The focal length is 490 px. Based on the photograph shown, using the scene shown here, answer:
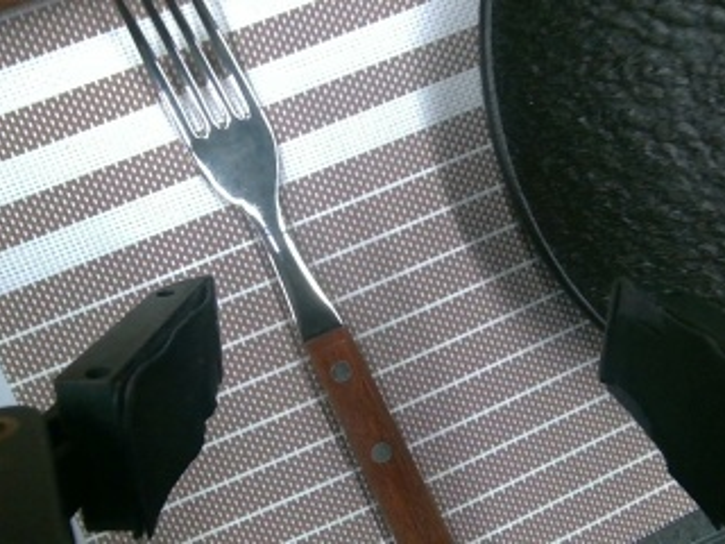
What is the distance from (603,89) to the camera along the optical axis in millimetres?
141

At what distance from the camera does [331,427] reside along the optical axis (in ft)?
0.497

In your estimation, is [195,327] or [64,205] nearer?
[195,327]

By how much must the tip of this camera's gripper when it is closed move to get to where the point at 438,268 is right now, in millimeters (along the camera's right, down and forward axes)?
(14, -8, 39)

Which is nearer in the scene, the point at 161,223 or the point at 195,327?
the point at 195,327

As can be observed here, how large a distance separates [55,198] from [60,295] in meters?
0.027

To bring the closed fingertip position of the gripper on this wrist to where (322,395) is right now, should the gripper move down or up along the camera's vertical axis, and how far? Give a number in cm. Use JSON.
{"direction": "down", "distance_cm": 3.1}

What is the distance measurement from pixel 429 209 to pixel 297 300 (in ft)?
0.157

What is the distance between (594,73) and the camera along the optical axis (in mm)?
140

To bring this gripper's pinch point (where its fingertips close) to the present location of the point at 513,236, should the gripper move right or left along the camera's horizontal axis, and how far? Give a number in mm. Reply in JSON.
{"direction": "right", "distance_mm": 37}

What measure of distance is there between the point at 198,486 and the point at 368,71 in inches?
5.28

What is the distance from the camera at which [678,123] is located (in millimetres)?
146

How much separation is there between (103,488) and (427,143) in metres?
0.119

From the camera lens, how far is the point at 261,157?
0.142m

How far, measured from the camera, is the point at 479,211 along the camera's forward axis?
151 millimetres

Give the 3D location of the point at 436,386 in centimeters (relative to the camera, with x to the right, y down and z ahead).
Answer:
(2.3, 3.6, 15.3)

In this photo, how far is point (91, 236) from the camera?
0.140 metres

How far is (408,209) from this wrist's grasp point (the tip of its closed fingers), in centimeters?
4.4

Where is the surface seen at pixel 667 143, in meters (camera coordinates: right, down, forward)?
(0.091, -0.038, 0.146)

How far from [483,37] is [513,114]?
0.068ft

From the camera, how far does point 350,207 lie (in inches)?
5.78

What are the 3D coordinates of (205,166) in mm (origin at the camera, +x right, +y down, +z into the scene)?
(-45, -30, 141)

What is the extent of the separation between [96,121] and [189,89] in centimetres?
2.7

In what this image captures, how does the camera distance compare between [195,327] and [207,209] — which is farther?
[207,209]

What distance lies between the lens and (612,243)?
0.460 ft
